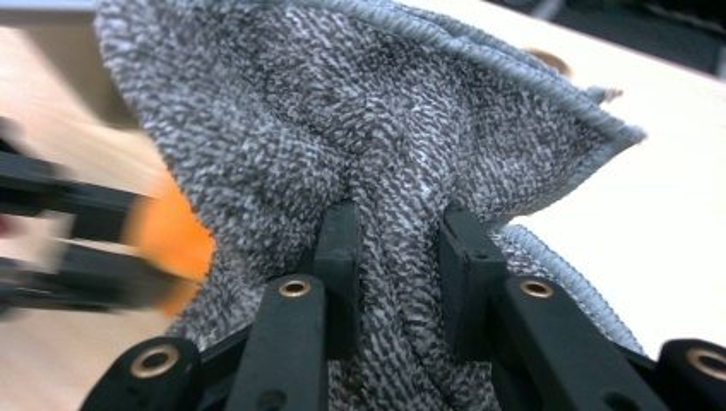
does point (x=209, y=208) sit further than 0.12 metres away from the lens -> nope
